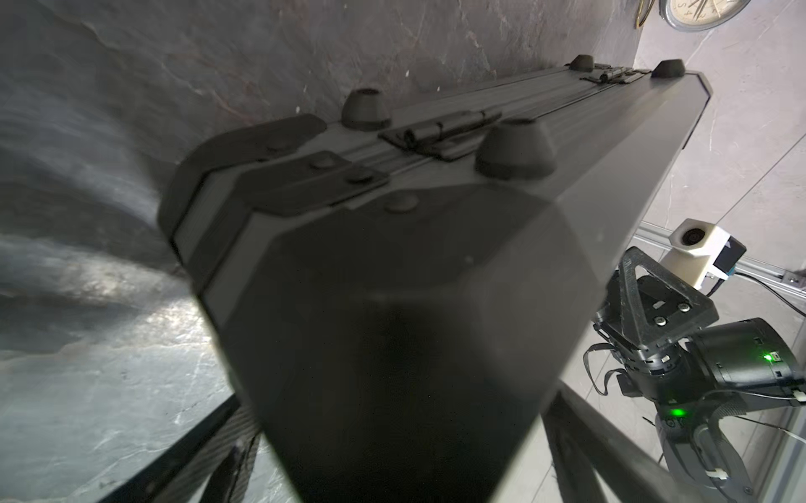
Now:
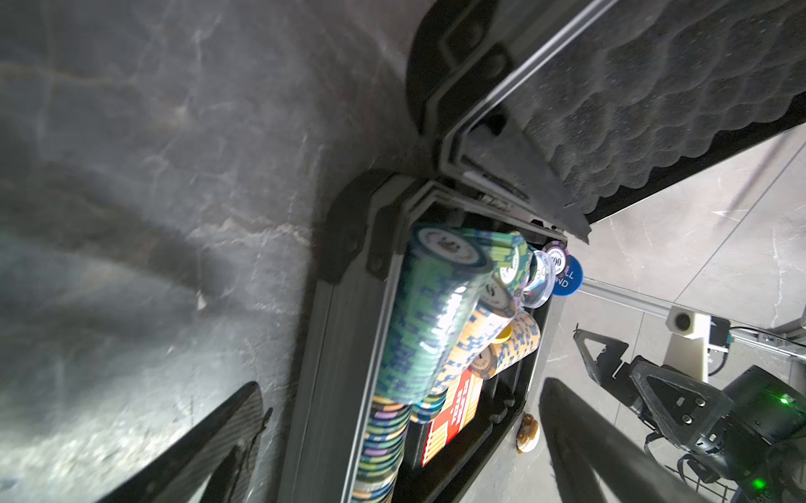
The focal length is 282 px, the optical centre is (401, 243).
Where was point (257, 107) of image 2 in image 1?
out of view
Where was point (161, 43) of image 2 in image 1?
out of view
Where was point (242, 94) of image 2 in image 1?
out of view
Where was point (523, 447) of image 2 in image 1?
hidden
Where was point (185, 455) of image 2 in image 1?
on the gripper
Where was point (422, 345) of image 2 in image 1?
out of view
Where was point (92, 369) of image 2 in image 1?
out of view
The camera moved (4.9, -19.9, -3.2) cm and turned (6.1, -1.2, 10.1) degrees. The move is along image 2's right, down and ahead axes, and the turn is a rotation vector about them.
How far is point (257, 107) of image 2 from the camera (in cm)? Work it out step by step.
In image 1: out of view, so can't triangulate
Depth: about 10.0 cm
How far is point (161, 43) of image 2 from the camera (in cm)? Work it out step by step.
In image 1: out of view, so can't triangulate
Depth: about 7.8 cm
